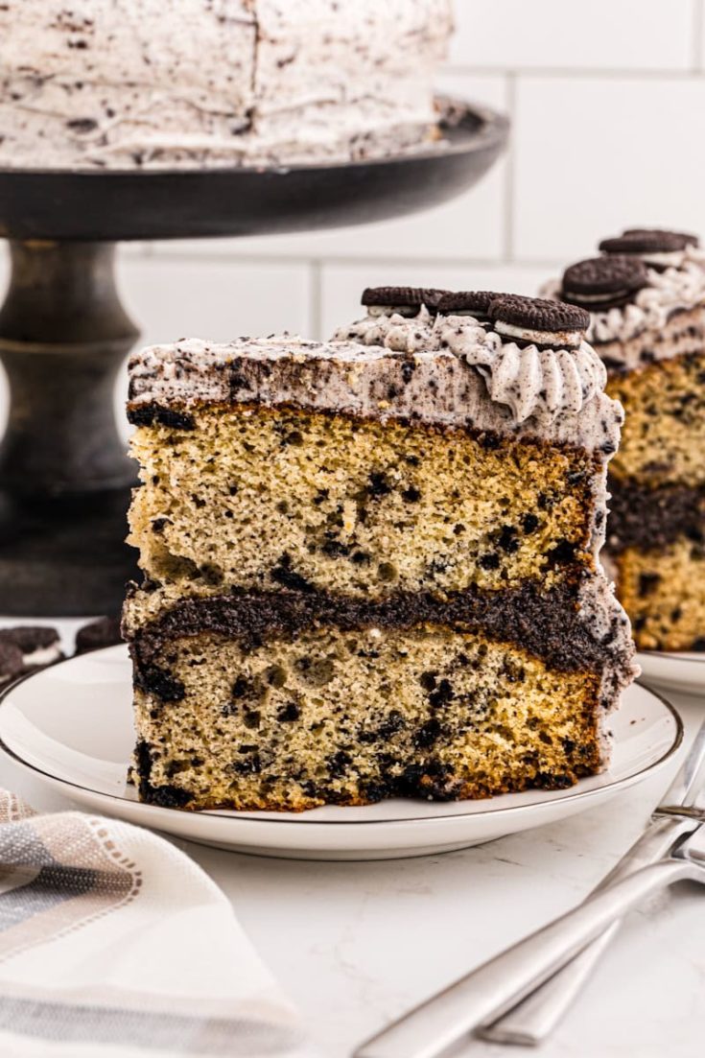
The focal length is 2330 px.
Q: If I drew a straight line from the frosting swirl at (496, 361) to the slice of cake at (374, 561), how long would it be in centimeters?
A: The Euclidean distance from the frosting swirl at (496, 361) to the slice of cake at (374, 561) measures 5.0 cm.
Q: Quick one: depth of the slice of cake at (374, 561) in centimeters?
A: The estimated depth of the slice of cake at (374, 561) from the camera is 49.6 cm.
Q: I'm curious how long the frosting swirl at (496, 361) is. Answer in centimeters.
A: At full length, the frosting swirl at (496, 361) measures close to 5.6 cm.
